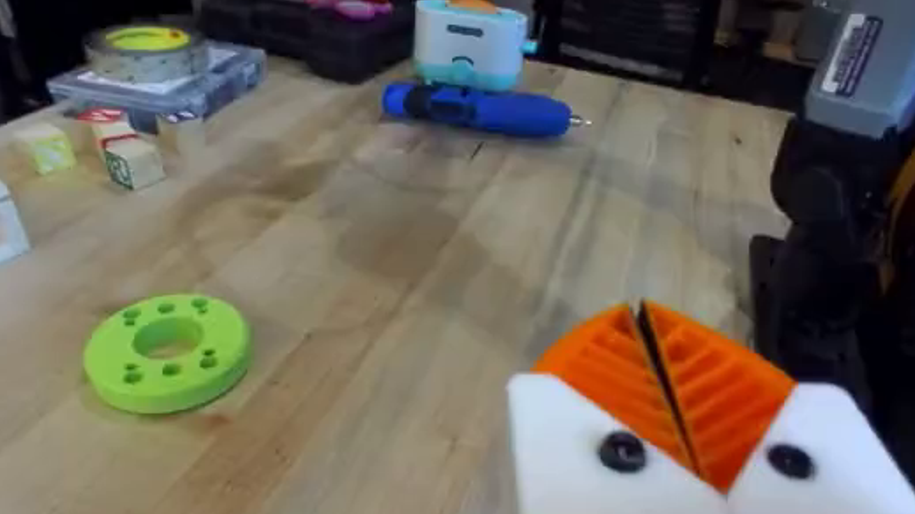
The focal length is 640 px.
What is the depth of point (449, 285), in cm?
47.9
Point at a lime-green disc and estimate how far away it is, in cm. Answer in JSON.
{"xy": [166, 352], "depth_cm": 38.6}
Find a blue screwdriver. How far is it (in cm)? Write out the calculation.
Location: (513, 113)
Edge pixels: (383, 101), (587, 121)
Size in the image = √((587 − 383)² + (121 − 101)²) = 205 px
Actual size ≈ 23.3 cm
Depth = focal length × actual size ÷ size in the image = 640 × 23.3 ÷ 205 = 72.7 cm
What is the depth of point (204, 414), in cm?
35.9
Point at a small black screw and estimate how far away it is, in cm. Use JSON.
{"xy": [622, 456], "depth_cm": 11.0}
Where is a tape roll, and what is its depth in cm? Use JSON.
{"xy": [143, 53], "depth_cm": 62.5}
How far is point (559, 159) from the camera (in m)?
0.678
